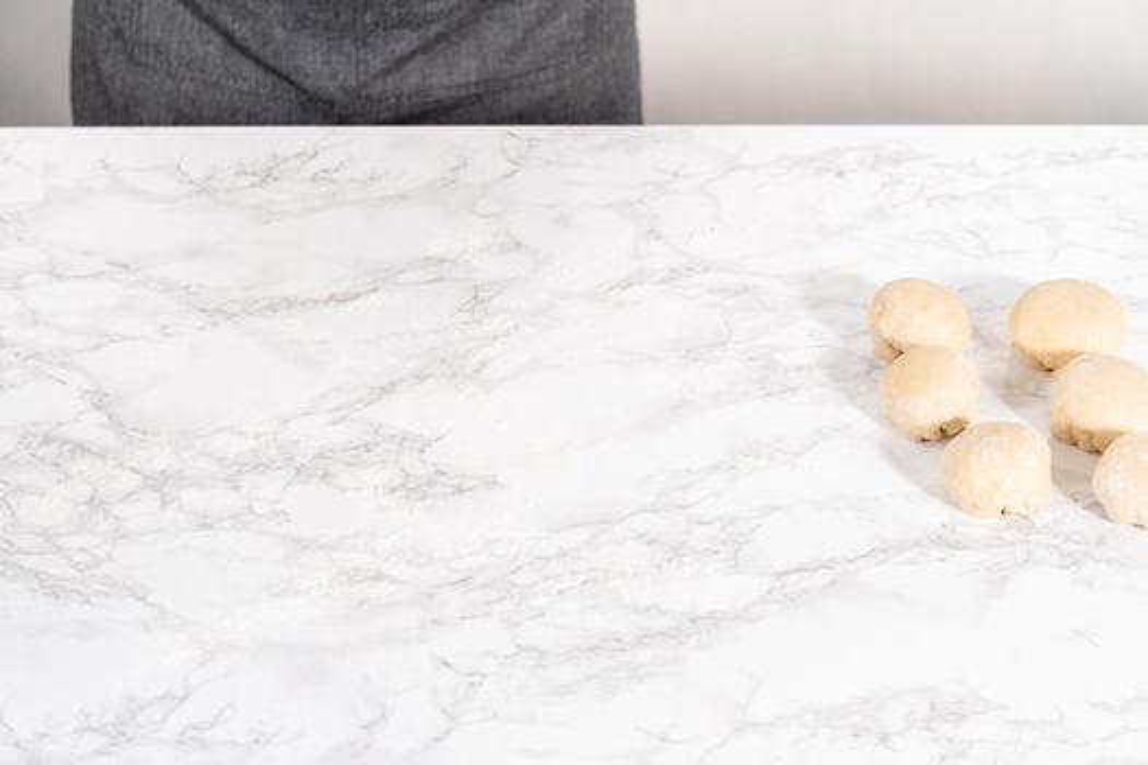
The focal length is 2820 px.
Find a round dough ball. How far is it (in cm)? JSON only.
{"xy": [1066, 322], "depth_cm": 188.1}
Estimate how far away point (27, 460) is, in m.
1.845
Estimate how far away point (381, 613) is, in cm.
171.4
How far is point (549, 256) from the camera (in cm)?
202.8
